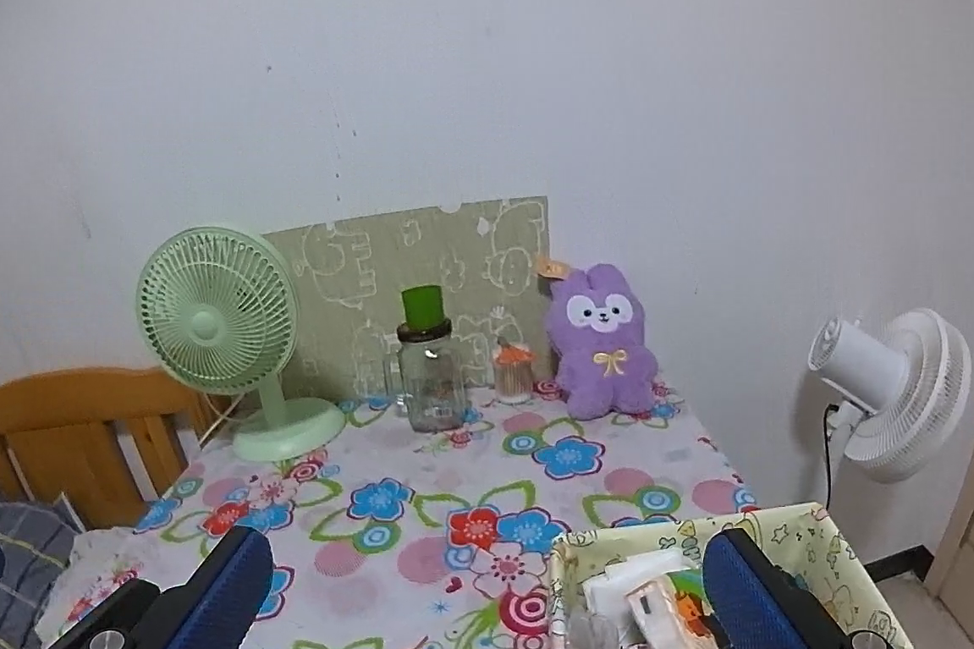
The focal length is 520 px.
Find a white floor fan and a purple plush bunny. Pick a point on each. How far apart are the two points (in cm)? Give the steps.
White floor fan: pixel (902, 382), depth ≈ 60.8 cm
Purple plush bunny: pixel (597, 321), depth ≈ 68.3 cm
Offset in the image plane ≈ 49.1 cm
Depth offset = 68.3 - 60.8 = 7.5 cm
Total distance = √(offset in the image plane² + depth offset²) = √(49.1² + 7.5²) = 49.7 cm
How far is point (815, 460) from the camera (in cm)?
89.5
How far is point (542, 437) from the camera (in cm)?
65.1
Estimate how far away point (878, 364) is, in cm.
62.0
